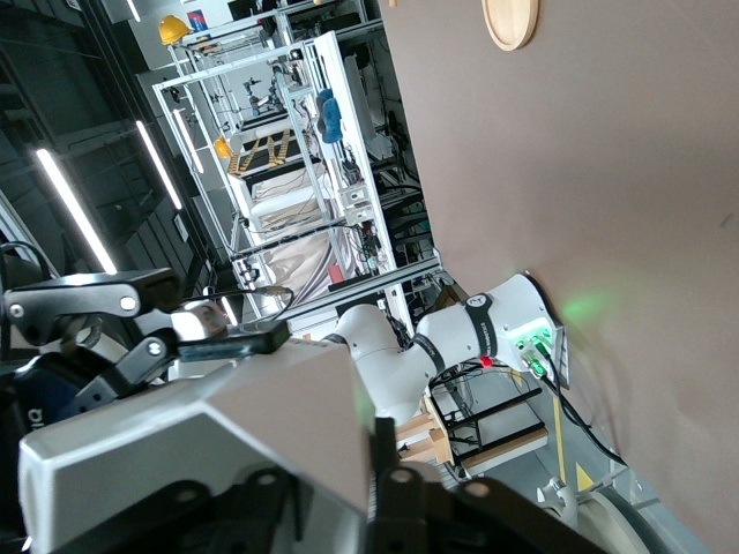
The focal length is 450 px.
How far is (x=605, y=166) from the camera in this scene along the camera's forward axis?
583mm

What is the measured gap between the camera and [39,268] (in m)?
0.309

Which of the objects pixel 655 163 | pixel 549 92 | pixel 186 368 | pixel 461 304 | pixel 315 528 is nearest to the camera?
pixel 315 528

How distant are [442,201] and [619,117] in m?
0.849

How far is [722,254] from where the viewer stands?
45.5cm

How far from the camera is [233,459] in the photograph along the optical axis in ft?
0.441

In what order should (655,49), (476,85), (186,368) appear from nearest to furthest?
(186,368) → (655,49) → (476,85)

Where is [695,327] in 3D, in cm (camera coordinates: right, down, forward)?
(38.4, 5.8, 52.5)

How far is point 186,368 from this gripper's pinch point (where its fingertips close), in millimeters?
75

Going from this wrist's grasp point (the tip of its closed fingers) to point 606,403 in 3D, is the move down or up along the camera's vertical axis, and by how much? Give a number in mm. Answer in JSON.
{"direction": "down", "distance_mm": 165}

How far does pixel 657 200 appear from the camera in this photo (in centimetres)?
51.5

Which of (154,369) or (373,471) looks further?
(154,369)

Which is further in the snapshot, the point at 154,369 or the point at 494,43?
the point at 494,43

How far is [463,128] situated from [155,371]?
3.120ft

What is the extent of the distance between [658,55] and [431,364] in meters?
0.632

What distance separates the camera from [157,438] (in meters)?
0.133

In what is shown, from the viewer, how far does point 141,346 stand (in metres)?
0.195

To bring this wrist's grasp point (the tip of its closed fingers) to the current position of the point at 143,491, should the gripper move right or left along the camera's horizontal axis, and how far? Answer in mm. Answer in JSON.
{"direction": "left", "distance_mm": 58}

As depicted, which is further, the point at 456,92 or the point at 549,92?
the point at 456,92

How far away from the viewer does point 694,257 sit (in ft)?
1.614

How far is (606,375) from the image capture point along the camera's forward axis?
2.525ft

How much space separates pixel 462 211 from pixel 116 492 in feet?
3.822

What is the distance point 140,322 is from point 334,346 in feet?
0.320

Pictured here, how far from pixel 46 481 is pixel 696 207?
56.6 centimetres

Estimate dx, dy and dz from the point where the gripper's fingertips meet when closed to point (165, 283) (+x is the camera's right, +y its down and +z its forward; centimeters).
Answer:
(-9.2, -5.7, 5.7)

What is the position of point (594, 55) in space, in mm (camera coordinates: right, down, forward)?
(268, -270, 536)

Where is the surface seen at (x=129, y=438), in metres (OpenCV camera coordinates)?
(-0.072, 0.047, 0.132)
